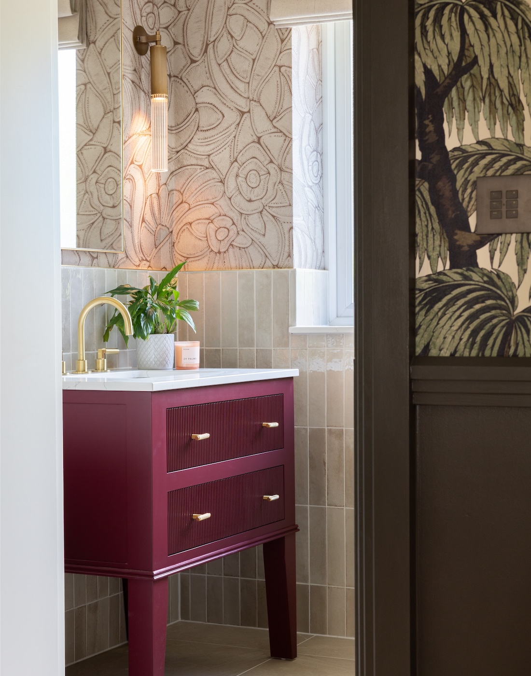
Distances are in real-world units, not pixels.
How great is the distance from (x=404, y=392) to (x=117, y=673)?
64.7 inches

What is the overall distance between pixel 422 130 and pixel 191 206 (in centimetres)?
185

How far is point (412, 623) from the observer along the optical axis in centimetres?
139

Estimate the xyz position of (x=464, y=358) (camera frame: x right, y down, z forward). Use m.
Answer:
(0.33, 0.03, 1.38)

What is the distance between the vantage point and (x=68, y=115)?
262 cm

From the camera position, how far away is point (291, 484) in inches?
108

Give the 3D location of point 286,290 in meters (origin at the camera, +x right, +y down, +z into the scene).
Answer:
(0.07, -0.17, 2.96)

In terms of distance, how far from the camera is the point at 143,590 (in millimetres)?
2119

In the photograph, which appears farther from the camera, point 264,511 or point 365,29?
point 264,511

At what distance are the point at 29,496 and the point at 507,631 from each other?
0.93 m

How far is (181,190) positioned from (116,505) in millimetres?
1418

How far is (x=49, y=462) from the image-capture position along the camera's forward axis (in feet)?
5.70

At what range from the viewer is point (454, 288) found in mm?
1381

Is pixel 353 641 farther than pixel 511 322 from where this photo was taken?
Yes

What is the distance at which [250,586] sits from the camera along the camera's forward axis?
9.86ft

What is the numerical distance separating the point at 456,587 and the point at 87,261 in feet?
5.63

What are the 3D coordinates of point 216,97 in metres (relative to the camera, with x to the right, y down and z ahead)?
(-0.18, -0.88, 3.08)

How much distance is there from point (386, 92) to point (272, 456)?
1.48m

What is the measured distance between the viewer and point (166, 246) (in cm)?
314

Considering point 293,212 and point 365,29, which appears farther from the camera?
point 293,212

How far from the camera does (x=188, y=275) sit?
3.12 m
